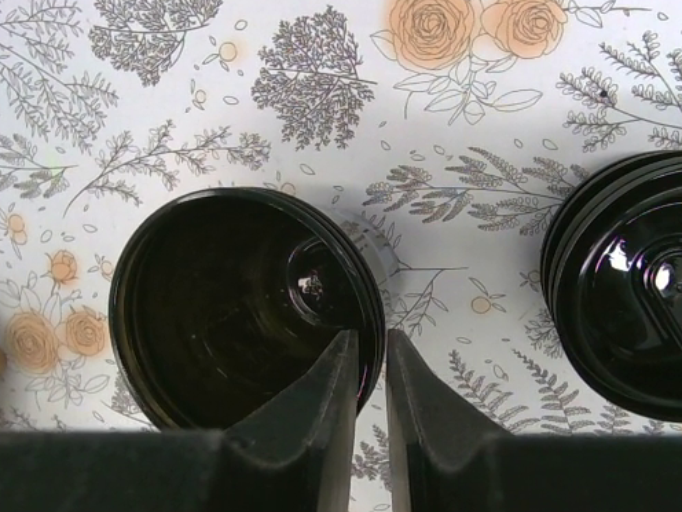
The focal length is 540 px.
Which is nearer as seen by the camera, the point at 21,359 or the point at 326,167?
the point at 326,167

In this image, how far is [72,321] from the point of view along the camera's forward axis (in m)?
0.321

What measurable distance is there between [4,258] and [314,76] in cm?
21.6

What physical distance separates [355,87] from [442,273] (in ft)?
0.310

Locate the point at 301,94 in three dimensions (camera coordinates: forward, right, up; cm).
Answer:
(25.9, -1.8, 7.6)

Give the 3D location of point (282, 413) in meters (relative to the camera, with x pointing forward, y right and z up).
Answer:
(0.088, -0.009, -0.026)

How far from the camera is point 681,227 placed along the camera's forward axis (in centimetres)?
17.8

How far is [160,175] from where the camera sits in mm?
288

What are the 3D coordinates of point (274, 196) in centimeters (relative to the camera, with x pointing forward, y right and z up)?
(16.1, -1.9, 1.7)

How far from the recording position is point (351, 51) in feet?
0.816

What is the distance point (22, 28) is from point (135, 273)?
20.7 cm

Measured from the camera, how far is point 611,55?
8.51 inches

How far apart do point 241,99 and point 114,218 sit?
0.098 meters

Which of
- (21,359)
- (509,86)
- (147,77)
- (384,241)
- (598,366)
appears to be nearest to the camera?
(598,366)

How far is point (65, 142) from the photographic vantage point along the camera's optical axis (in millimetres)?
303

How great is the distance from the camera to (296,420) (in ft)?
0.279

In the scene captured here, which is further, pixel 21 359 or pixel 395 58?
pixel 21 359

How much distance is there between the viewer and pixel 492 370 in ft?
0.820

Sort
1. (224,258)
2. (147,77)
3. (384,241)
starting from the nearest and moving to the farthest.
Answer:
(224,258), (384,241), (147,77)

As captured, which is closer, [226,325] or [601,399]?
[226,325]

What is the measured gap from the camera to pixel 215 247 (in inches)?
7.67

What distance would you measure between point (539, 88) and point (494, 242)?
6.9 centimetres

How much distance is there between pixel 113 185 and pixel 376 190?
145 mm
